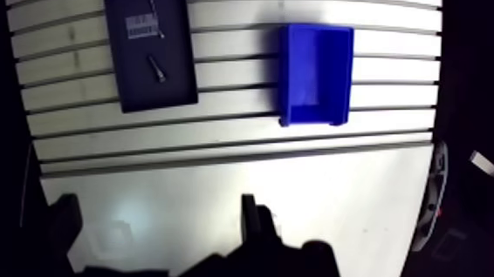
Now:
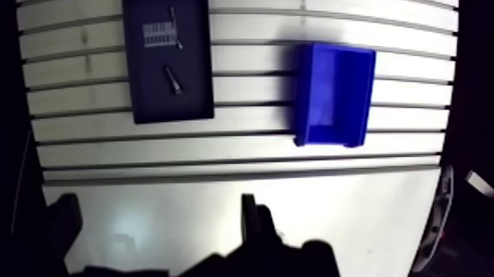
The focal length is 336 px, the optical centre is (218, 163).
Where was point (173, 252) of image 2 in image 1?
[170, 239]
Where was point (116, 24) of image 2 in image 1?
[100, 19]
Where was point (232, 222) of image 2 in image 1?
[224, 205]
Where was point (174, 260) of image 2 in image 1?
[172, 248]
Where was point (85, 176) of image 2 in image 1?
[80, 166]
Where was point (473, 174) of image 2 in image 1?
[477, 155]
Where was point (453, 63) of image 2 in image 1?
[439, 38]
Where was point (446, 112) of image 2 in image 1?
[435, 88]
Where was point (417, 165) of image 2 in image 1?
[408, 143]
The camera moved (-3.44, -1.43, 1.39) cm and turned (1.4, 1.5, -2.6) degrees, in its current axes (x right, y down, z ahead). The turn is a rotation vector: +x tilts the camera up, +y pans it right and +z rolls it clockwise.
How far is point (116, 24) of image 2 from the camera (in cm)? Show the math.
Match in image 1: (100, 19)
Lens distortion: too large to triangulate
Estimated depth ≈ 46.8 cm
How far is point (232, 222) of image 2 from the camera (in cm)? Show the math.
Match in image 1: (224, 205)
Lens distortion: small
Corrected for the turn = (224, 205) rotated by (-1.4, -1.5, 2.6) degrees = (213, 213)
Shift in x = 213 − 232 = -19 px
Pixels from centre = 213 − 218 = -5 px
Depth = (focal length × move right − pixels from centre × move ahead) ÷ shift = (336 × (-3.44) − (-5) × 1.39) ÷ (-19) = (-1155.84 − (-6.95)) ÷ (-19) = -1148.89 ÷ (-19) = 60.5 cm
